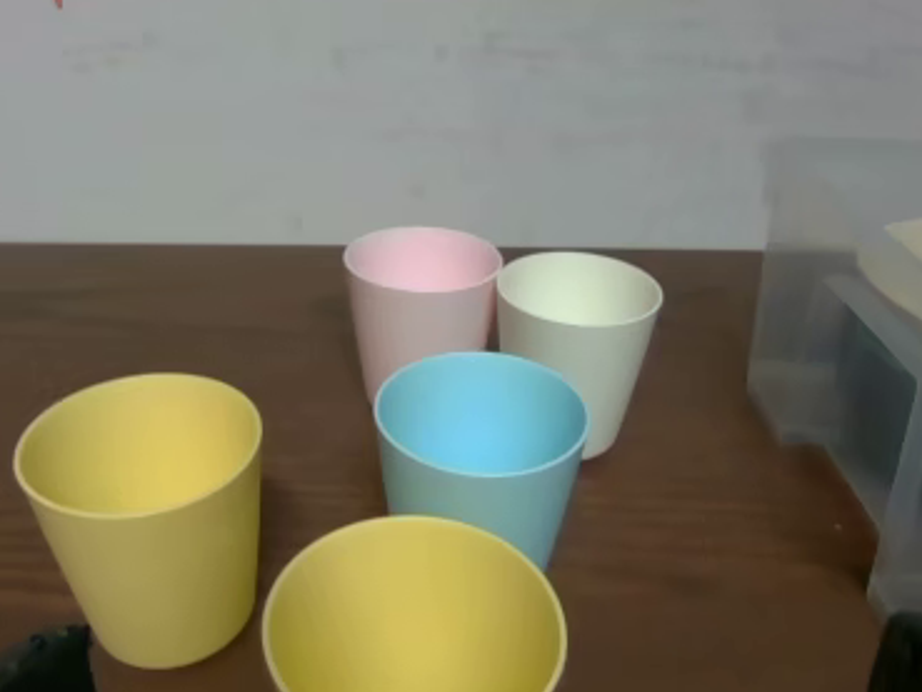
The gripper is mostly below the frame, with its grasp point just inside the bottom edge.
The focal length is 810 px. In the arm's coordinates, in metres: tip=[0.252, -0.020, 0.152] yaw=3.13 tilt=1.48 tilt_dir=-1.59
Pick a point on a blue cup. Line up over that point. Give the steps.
Blue cup: at (480, 418)
Where the gripper would land: below the image
Gap right in the image ≈ 0.013 m
Gap up in the image ≈ 0.202 m
Image right, in the arm's axes = (cos(yaw), sin(yaw)) = (cos(3.13), sin(3.13)) = (-1.000, 0.012)
Image up, in the arm's axes = (-sin(yaw), cos(yaw)) = (-0.012, -1.000)
Move = gap right × image right + gap up × image up = 0.013 × (-1.000, 0.012) + 0.202 × (-0.012, -1.000) = (-0.015, -0.202) m
Goal = tip + move = (0.252, -0.020) + (-0.015, -0.202) = (0.237, -0.222) m
Distance to move = √((-0.015)² + (-0.202)²) = 0.203 m
Already lined up (within 0.02 m)? 0.203 ≥ 0.02, so no
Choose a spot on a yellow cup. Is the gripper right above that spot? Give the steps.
Yellow cup: at (138, 463)
Where the gripper would land: below the image
Gap right in the image ≈ -0.112 m
Gap up in the image ≈ 0.169 m
Image right, in the arm's axes = (cos(yaw), sin(yaw)) = (cos(3.13), sin(3.13)) = (-1.000, 0.012)
Image up, in the arm's axes = (-sin(yaw), cos(yaw)) = (-0.012, -1.000)
Move = gap right × image right + gap up × image up = -0.112 × (-1.000, 0.012) + 0.169 × (-0.012, -1.000) = (0.110, -0.170) m
Goal = tip + move = (0.252, -0.020) + (0.110, -0.170) = (0.362, -0.190) m
Distance to move = √(0.110² + (-0.170)²) = 0.202 m
Lined up (within 0.02 m)? 0.202 ≥ 0.02, so no
